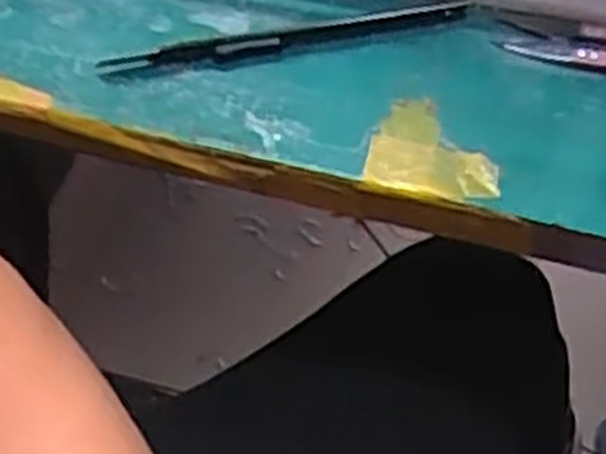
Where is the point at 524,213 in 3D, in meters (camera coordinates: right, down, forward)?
(0.084, -0.005, 0.377)

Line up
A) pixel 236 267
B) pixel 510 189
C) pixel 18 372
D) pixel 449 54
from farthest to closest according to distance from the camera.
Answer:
pixel 236 267, pixel 449 54, pixel 510 189, pixel 18 372

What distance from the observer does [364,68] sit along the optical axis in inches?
16.56

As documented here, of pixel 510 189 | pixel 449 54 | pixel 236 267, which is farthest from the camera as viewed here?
pixel 236 267

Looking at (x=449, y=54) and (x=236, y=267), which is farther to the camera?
(x=236, y=267)

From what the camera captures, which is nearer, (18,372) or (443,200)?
(18,372)

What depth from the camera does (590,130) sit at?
0.40 m

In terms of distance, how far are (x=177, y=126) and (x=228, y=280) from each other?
0.90 metres

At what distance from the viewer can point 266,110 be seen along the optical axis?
1.351 feet

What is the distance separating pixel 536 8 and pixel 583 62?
0.03 meters

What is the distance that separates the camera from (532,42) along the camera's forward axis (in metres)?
0.42

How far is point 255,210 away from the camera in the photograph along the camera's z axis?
4.026ft

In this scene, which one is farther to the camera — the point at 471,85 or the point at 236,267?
the point at 236,267

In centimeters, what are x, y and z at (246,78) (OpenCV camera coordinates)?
(-2.4, -6.3, 42.0)

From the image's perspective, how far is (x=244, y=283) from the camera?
1.29 meters

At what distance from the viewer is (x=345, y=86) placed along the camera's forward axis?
415 millimetres

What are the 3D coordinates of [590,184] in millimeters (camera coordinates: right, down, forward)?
(110, -16, 380)

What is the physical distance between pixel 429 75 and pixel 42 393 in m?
0.22

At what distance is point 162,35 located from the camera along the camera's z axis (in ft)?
1.40

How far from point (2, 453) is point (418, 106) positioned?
0.22m

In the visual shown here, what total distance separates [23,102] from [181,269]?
911mm

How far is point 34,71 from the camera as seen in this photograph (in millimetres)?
432

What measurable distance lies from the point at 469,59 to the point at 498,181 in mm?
66
